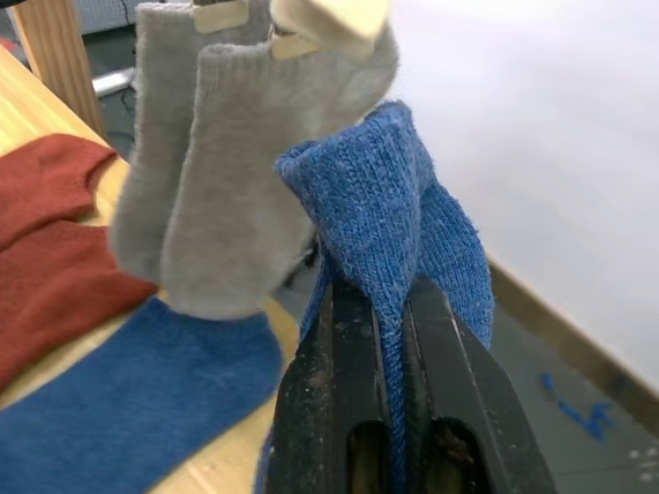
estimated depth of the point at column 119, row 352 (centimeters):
26.8
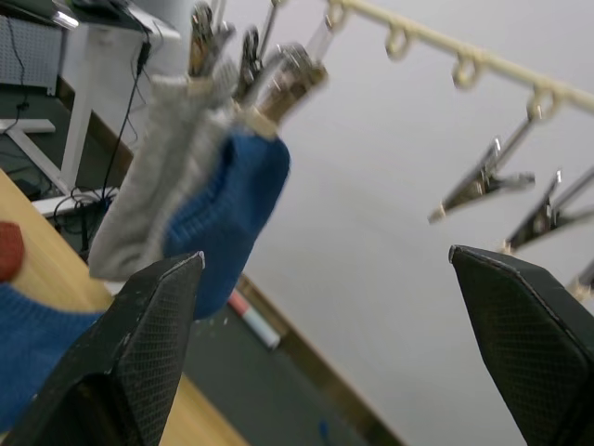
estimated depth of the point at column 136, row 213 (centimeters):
27.0
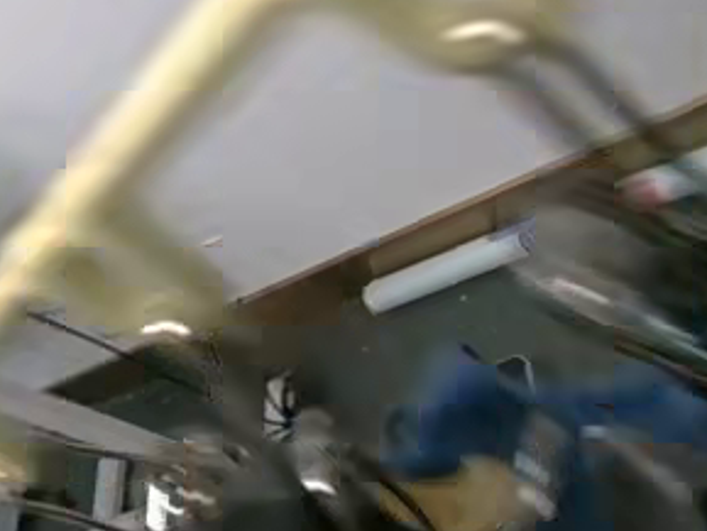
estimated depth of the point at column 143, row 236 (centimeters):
12.2
